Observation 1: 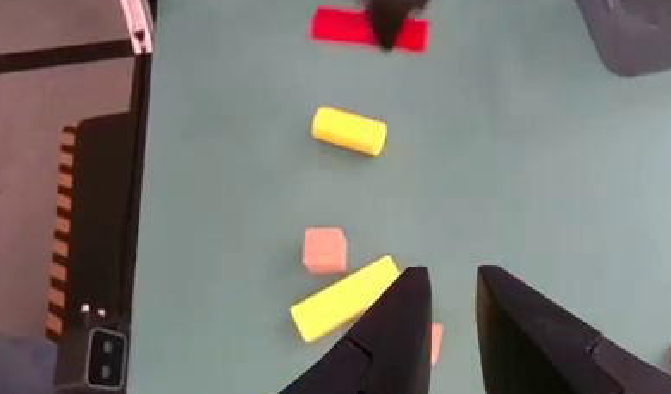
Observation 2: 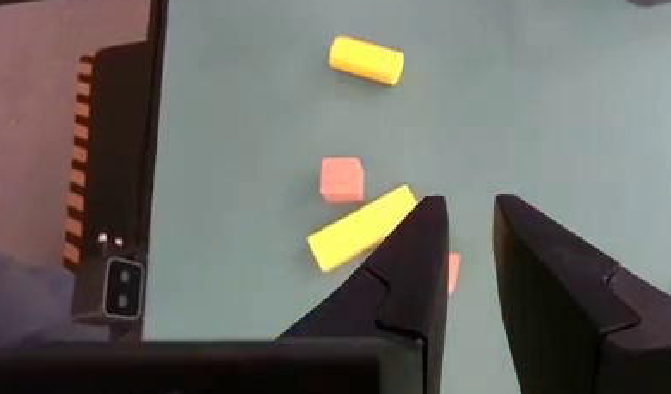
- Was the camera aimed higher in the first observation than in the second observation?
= yes
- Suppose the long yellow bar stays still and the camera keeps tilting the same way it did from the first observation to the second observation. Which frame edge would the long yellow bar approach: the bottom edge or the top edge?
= the top edge
